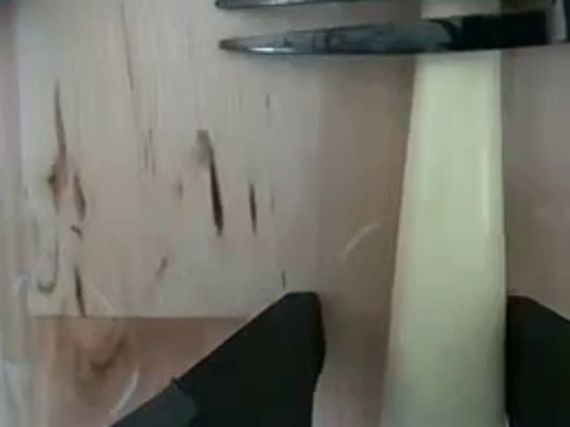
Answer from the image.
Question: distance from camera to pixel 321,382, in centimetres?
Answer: 9.9 cm.

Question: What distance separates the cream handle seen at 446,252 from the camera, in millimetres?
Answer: 91 mm.

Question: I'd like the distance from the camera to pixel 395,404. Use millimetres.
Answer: 95 mm.

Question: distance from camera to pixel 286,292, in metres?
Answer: 0.100 m.

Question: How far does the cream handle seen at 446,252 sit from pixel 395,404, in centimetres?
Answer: 2.2 cm.

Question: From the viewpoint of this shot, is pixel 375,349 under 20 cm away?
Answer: Yes.

